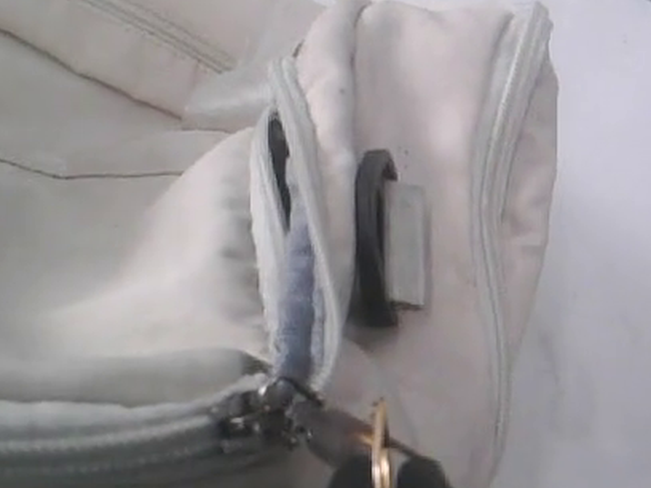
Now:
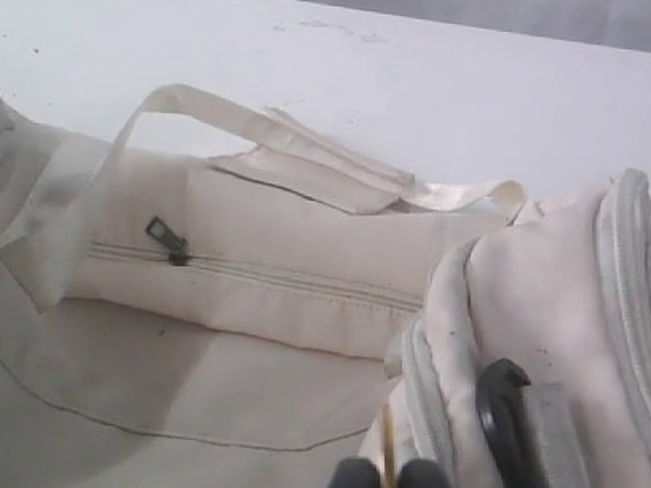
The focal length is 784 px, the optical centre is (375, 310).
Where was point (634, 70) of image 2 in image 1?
out of view
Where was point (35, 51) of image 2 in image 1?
out of view
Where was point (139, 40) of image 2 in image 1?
out of view
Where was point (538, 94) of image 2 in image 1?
out of view
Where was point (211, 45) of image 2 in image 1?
out of view
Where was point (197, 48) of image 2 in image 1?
out of view
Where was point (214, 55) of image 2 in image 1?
out of view
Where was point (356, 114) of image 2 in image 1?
out of view
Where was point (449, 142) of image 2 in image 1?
out of view
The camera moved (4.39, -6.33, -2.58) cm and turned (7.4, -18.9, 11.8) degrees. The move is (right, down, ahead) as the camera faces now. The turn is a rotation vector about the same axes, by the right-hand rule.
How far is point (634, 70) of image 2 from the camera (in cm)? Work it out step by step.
Same point in image 1: out of view, so can't triangulate
Depth ~ 62.2 cm
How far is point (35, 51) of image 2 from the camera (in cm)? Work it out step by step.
Same point in image 1: out of view, so can't triangulate
Depth ~ 60.7 cm
